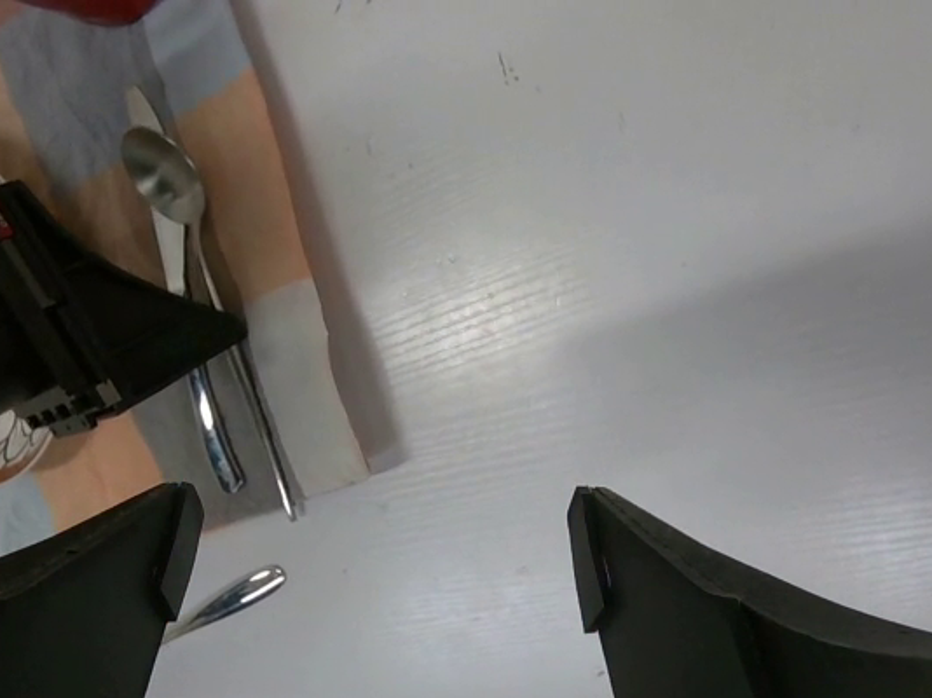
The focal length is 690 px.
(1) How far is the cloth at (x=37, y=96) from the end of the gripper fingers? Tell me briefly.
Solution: The distance separating the cloth at (x=37, y=96) from the fingertips is 364 millimeters.
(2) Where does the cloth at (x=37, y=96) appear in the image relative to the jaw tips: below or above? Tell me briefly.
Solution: In the image, the cloth at (x=37, y=96) is above the jaw tips.
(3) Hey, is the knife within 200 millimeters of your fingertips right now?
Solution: Nope.
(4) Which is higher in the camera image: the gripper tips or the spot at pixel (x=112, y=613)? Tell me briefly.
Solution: The gripper tips are higher in the camera image.
